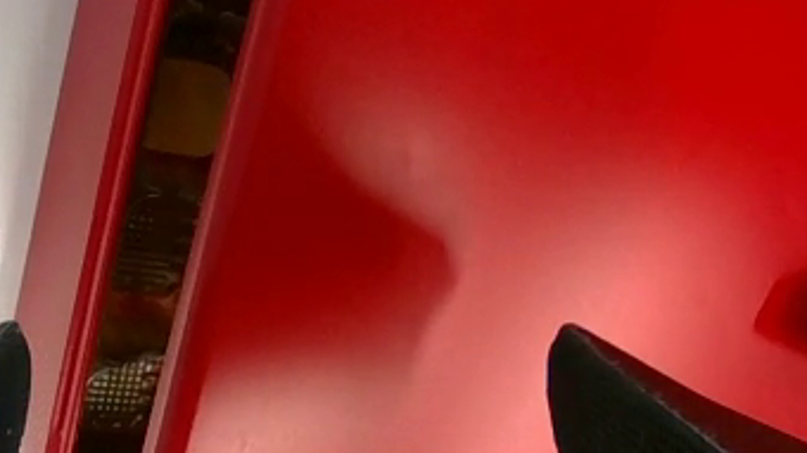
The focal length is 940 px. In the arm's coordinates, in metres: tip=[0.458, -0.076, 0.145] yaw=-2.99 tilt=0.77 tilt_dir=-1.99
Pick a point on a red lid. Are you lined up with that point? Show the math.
Red lid: pixel (646, 39)
Going straight down, the gripper lands at: (246, 324)
Gap right in the image ≈ 0.074 m
Gap up in the image ≈ 0.048 m
Image right, in the arm's axes = (cos(yaw), sin(yaw)) = (cos(-2.99), sin(-2.99)) = (-0.989, -0.151)
Image up, in the arm's axes = (-sin(yaw), cos(yaw)) = (0.151, -0.989)
Move = gap right × image right + gap up × image up = 0.074 × (-0.989, -0.151) + 0.048 × (0.151, -0.989) = (-0.066, -0.059) m
Goal = tip + move = (0.458, -0.076) + (-0.066, -0.059) = (0.392, -0.135) m
Distance to move = √((-0.066)² + (-0.059)²) = 0.089 m
Lined up (within 0.02 m)? 0.089 ≥ 0.02, so no
